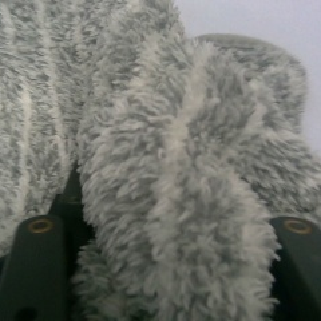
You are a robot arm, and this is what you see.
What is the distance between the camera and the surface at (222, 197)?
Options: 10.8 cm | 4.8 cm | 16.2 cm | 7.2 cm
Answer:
7.2 cm
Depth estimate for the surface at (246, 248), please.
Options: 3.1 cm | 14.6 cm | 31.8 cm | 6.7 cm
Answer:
6.7 cm
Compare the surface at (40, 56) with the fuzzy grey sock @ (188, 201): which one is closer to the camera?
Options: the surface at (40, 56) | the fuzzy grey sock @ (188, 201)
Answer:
the fuzzy grey sock @ (188, 201)
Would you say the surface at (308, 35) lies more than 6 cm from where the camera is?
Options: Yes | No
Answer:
Yes
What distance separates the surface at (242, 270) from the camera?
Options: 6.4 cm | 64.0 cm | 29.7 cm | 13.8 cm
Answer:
6.4 cm
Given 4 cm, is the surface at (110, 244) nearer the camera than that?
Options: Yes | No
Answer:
No
